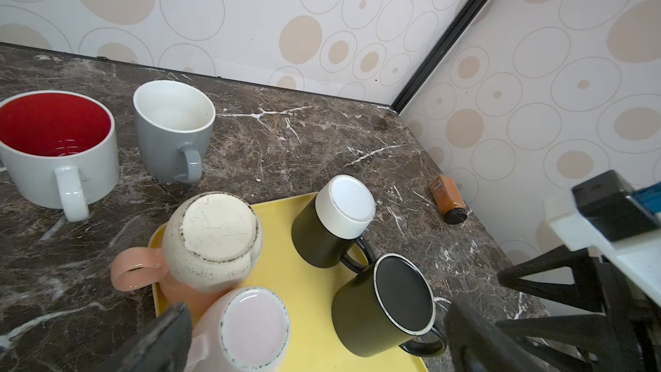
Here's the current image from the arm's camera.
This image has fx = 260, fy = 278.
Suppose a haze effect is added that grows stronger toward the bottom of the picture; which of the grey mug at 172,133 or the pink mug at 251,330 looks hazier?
the pink mug
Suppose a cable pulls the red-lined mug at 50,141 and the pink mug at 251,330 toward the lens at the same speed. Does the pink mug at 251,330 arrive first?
yes
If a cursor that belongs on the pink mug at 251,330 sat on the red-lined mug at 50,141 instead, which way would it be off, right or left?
left
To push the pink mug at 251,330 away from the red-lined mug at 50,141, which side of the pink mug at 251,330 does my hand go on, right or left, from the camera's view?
left
